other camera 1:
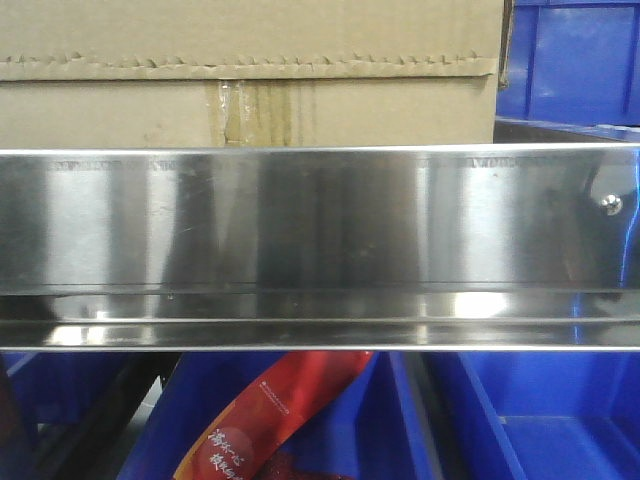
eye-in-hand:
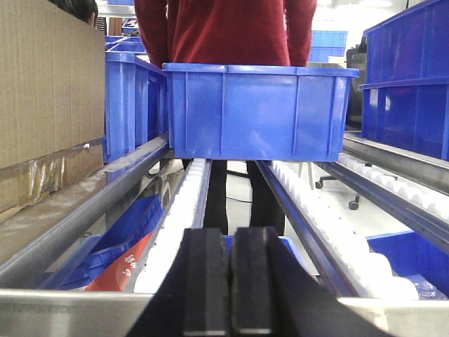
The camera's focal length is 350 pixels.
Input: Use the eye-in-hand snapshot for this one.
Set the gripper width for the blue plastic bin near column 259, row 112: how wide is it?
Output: ~6.8 inches
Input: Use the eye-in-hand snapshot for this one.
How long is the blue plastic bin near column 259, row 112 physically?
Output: ~13.0 inches
